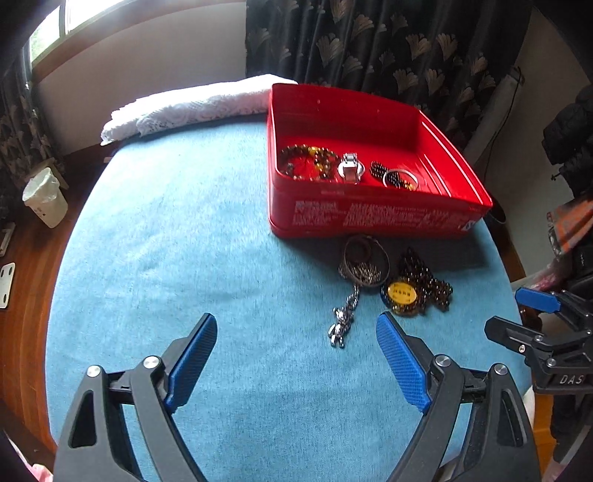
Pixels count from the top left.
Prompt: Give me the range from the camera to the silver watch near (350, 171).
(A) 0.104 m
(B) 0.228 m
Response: B

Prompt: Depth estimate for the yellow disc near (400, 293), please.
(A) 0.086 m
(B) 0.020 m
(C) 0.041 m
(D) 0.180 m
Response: D

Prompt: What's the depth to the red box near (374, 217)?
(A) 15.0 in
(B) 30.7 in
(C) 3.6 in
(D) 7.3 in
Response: D

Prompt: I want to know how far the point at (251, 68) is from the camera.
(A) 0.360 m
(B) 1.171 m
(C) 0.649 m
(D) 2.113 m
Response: C

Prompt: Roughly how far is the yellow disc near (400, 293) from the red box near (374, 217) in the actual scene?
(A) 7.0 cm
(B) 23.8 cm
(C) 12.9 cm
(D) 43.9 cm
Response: A

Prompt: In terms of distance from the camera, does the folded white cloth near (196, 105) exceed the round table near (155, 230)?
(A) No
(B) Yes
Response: B

